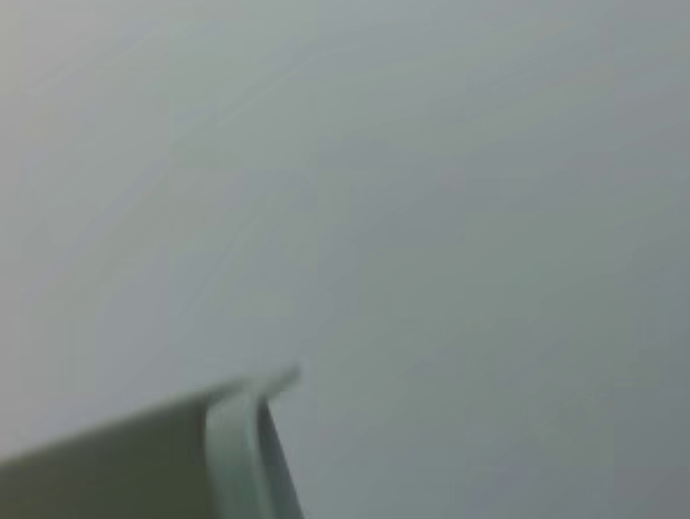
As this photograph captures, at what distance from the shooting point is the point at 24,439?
0.426 meters

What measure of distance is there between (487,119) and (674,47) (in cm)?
8.5

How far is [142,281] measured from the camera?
444 millimetres

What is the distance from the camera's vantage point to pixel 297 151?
469 millimetres

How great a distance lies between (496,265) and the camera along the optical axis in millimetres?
493

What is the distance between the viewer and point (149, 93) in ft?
1.480

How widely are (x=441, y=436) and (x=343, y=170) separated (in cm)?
9.6

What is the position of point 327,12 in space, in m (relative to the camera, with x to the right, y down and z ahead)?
(-0.006, -0.083, 0.478)

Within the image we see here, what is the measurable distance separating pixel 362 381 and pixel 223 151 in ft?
0.292

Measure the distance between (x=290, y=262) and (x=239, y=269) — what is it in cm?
1.8

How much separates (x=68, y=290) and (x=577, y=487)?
0.629ft

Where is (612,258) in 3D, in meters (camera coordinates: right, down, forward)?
(0.096, 0.000, 0.512)

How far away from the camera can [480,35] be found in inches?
19.67

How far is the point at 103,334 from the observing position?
0.438m

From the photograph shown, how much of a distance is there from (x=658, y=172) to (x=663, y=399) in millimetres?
83

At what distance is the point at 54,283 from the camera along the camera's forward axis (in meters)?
0.434

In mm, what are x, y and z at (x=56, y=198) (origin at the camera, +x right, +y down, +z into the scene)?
(-90, -19, 437)

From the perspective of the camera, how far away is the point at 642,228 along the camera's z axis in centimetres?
51.8
